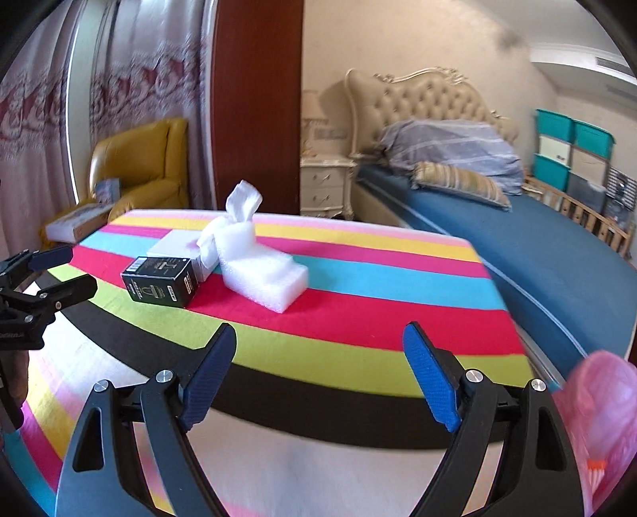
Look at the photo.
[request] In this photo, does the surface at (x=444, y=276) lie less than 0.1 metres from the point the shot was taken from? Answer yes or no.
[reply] No
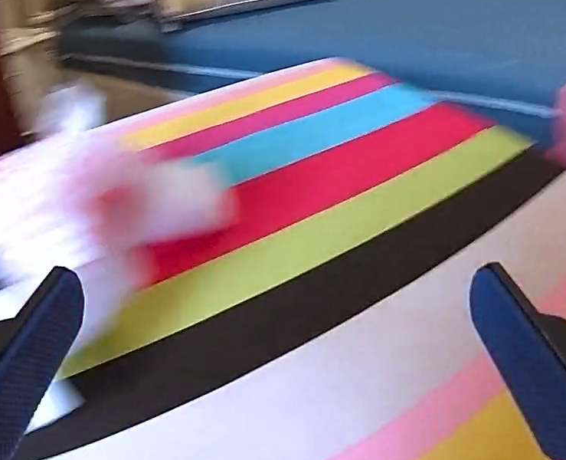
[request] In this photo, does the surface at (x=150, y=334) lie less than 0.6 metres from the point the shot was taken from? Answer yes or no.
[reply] Yes
